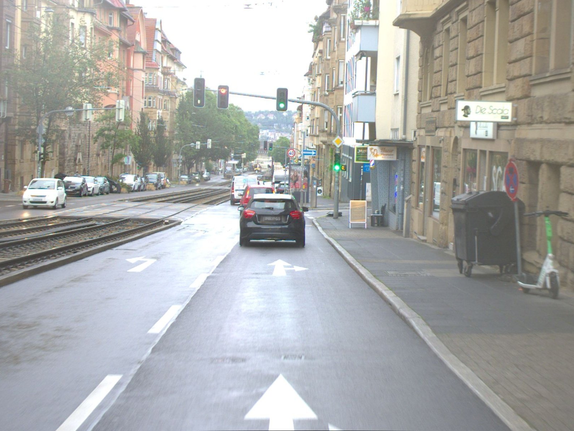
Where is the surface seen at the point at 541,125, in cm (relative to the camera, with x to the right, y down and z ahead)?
(432, -152, 2083)

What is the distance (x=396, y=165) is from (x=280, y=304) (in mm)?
32984

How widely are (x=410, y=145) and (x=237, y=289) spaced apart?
88.5 ft

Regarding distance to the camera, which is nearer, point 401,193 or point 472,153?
point 472,153

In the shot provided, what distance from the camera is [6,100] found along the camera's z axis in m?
74.5

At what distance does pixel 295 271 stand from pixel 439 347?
10.5m

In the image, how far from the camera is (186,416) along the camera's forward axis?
26.7ft

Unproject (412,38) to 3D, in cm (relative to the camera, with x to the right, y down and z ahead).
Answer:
(453, -632, 4434)

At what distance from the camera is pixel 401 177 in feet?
158

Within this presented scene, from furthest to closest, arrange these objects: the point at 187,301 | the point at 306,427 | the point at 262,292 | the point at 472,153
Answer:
1. the point at 472,153
2. the point at 262,292
3. the point at 187,301
4. the point at 306,427

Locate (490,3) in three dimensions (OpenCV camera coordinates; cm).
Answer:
(448, -462, 2699)

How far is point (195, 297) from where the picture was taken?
652 inches

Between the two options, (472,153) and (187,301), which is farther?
(472,153)

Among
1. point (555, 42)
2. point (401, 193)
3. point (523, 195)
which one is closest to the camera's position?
point (523, 195)

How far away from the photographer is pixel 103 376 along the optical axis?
983 centimetres

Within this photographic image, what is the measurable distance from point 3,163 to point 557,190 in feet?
213

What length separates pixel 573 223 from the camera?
17.7 meters

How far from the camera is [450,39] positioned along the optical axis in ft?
111

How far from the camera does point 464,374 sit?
10.1 meters

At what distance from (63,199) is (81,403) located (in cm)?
5364

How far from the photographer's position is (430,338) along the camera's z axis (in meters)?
12.3

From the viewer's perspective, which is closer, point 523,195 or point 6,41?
point 523,195

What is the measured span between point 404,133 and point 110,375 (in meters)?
37.8
